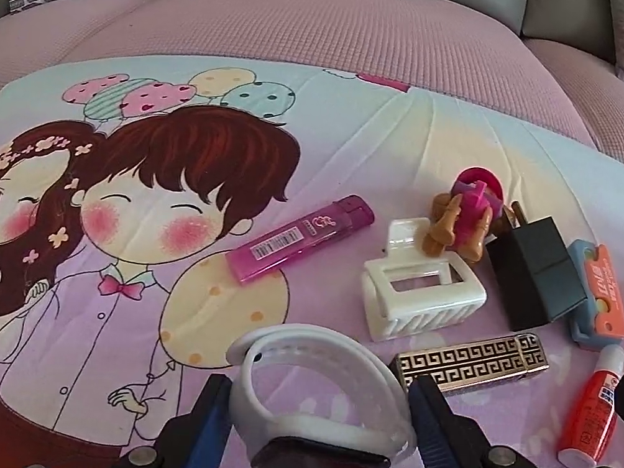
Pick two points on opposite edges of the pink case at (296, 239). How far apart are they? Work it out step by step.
Real size ~ 8.2 cm
Endpoints: (230, 271), (368, 205)
Size in pixels = sqrt((368 - 230)**2 + (271 - 205)**2) = 153 px
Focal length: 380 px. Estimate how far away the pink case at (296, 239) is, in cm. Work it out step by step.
Distance from the camera = focal length * real size / size in pixels = 380 * 8.2 / 153 = 20.4 cm
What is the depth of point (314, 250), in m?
0.197
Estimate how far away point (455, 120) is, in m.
0.287
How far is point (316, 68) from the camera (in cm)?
32.4
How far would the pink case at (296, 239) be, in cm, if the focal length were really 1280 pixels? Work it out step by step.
Distance from the camera = focal length * real size / size in pixels = 1280 * 8.2 / 153 = 68.6 cm
